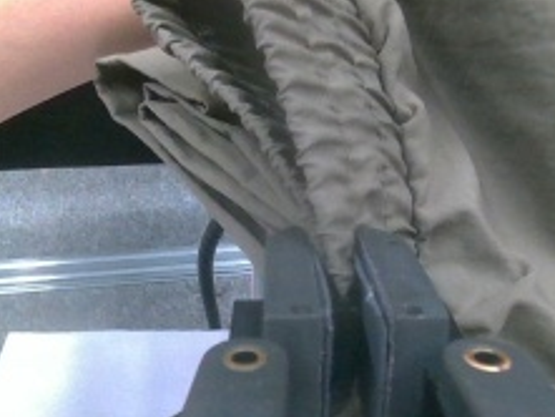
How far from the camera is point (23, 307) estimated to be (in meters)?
1.079

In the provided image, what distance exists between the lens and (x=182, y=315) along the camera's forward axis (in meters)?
1.077

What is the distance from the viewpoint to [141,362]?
0.762 feet

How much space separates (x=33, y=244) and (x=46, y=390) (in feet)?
3.551

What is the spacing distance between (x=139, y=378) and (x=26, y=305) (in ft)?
3.186

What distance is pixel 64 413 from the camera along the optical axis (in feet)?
0.703

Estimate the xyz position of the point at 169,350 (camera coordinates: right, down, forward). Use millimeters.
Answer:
(-47, 63, 238)

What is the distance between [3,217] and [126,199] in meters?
0.282

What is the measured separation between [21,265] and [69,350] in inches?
40.87

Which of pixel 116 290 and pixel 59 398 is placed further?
pixel 116 290

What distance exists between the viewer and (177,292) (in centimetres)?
111.6

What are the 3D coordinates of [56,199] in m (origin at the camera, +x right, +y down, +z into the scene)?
(-0.531, -0.020, 1.321)

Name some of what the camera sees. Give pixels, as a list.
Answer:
- garment [330, 129]

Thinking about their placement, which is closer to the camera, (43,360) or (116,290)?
(43,360)

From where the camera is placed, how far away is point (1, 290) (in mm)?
1110

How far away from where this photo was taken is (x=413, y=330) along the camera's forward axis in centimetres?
7.5

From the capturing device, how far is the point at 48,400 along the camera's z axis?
0.217m
